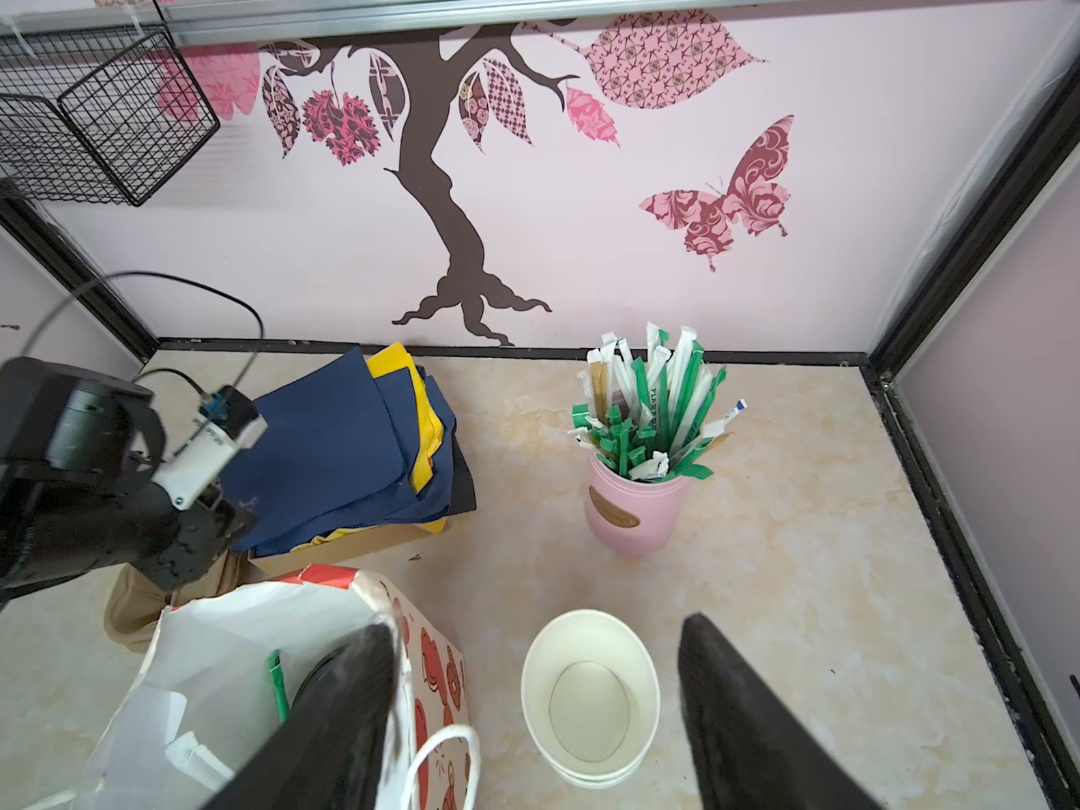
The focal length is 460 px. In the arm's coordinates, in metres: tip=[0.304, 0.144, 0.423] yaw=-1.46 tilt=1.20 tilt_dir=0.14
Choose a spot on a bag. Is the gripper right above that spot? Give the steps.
Bag: at (195, 717)
Where the gripper would land: (568, 759)
Error right in the image ≈ -0.211 m
Error up in the image ≈ 0.018 m
Image right, in the arm's axes = (cos(yaw), sin(yaw)) = (cos(-1.46), sin(-1.46)) = (0.111, -0.994)
Image up, in the arm's axes = (-sin(yaw), cos(yaw)) = (0.994, 0.111)
Move = error right · image right + error up · image up = -0.211 · (0.111, -0.994) + 0.018 · (0.994, 0.111) = (-0.006, 0.212) m
New position = tip + move = (0.304, 0.144) + (-0.006, 0.212) = (0.298, 0.356) m
Length of the move = √((-0.006)² + 0.212²) = 0.212 m
Lined up (within 0.02 m)? 0.212 ≥ 0.02, so no
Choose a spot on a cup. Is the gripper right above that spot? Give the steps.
Cup: at (632, 510)
Where the gripper would land: (568, 759)
Error right in the image ≈ 0.069 m
Error up in the image ≈ 0.175 m
Image right, in the arm's axes = (cos(yaw), sin(yaw)) = (cos(-1.46), sin(-1.46)) = (0.111, -0.994)
Image up, in the arm's axes = (-sin(yaw), cos(yaw)) = (0.994, 0.111)
Move = error right · image right + error up · image up = 0.069 · (0.111, -0.994) + 0.175 · (0.994, 0.111) = (0.182, -0.049) m
New position = tip + move = (0.304, 0.144) + (0.182, -0.049) = (0.486, 0.095) m
Length of the move = √(0.182² + (-0.049)²) = 0.188 m
Lined up (within 0.02 m)? 0.188 ≥ 0.02, so no
